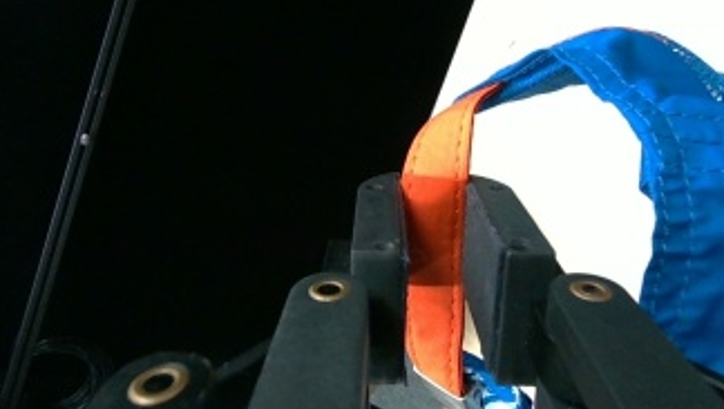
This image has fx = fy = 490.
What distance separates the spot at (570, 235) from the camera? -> About 457 mm.
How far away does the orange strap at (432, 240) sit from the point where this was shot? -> About 114 mm.
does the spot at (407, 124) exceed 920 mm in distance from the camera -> Yes.
